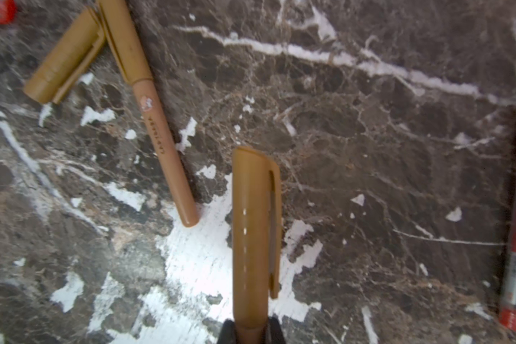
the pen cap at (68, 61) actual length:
0.056 m
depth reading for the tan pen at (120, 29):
0.136 m
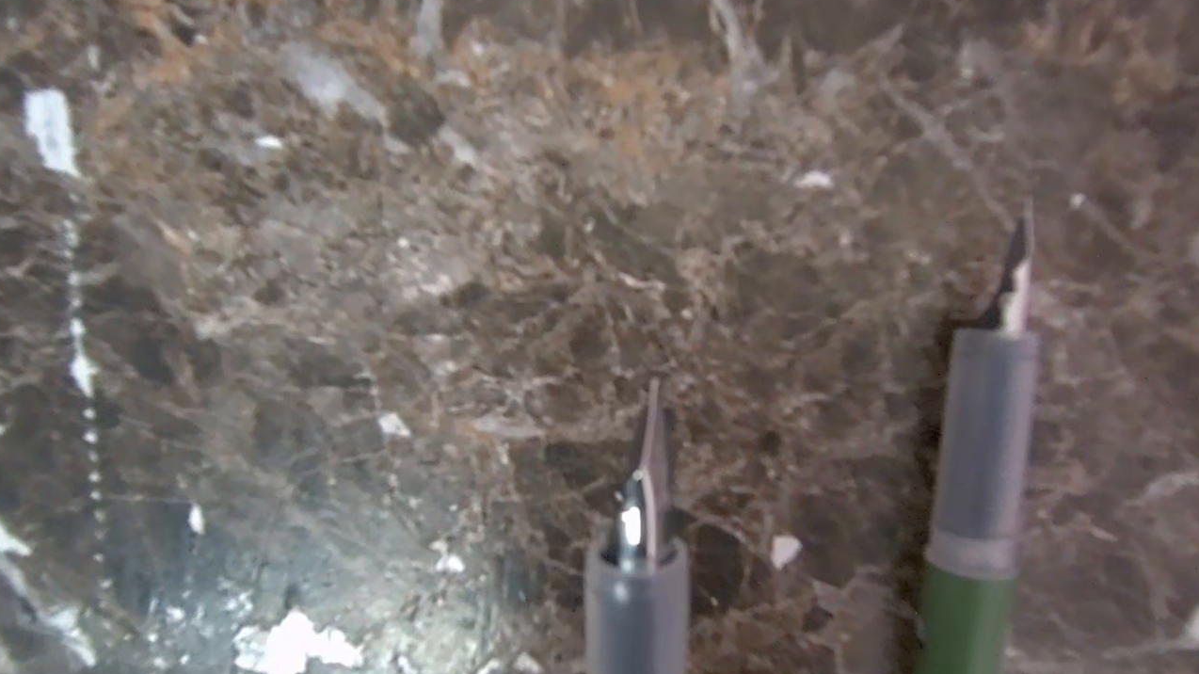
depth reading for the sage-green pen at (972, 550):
0.087 m
